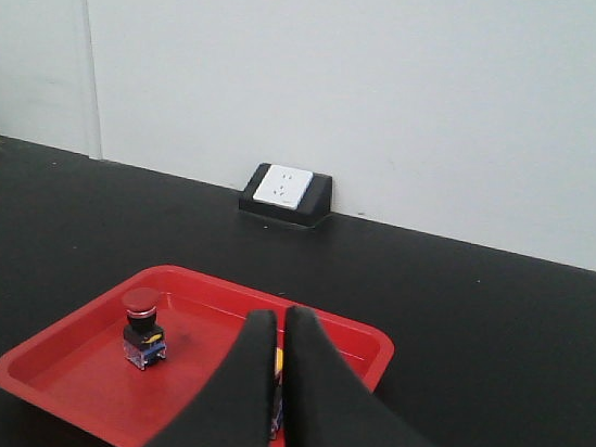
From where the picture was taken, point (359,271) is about 0.778 metres away.
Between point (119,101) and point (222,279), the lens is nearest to point (222,279).
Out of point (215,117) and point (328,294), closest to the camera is point (328,294).
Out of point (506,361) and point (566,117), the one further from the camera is point (566,117).
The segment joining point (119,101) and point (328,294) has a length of 0.680 metres.
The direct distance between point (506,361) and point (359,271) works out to 0.236 metres.
